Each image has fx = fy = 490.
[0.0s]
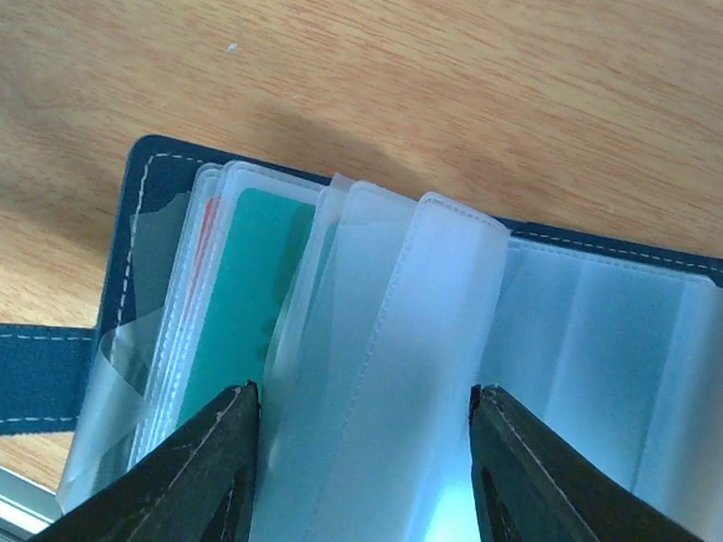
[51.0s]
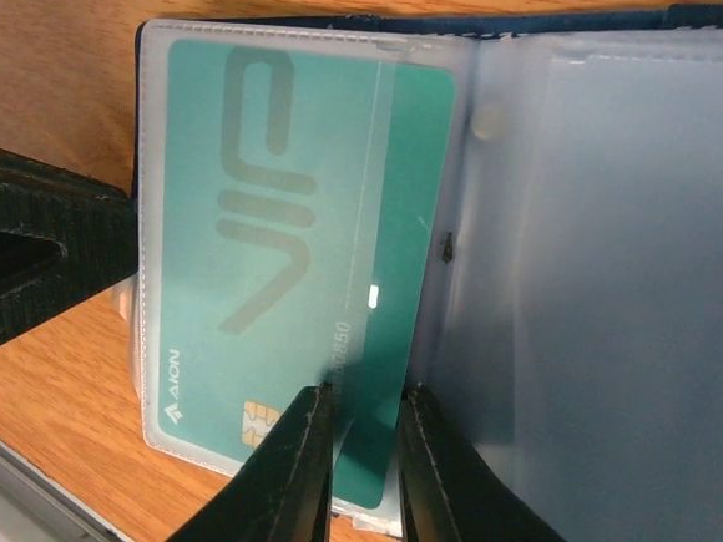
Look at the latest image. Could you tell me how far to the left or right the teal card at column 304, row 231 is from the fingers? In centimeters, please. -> left 1.1 centimetres
